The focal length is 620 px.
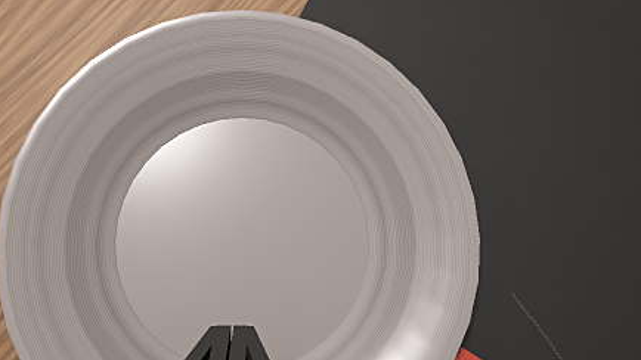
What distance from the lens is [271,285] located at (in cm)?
21.8

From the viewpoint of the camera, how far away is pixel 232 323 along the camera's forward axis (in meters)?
0.21

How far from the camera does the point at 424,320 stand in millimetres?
211

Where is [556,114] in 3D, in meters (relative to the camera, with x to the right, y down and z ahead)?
(0.089, -0.025, 0.241)

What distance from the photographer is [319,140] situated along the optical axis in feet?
0.74

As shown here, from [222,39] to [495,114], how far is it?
0.349ft

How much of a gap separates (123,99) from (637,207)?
0.19m

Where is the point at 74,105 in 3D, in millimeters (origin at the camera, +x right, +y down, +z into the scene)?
(-83, -25, 203)

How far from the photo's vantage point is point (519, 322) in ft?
0.76

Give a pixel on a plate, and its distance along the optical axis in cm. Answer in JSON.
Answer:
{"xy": [238, 225], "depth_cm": 21.9}

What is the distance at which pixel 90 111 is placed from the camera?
206 millimetres

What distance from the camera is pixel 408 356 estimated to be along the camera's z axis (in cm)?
20.9

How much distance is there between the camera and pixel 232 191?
0.22m
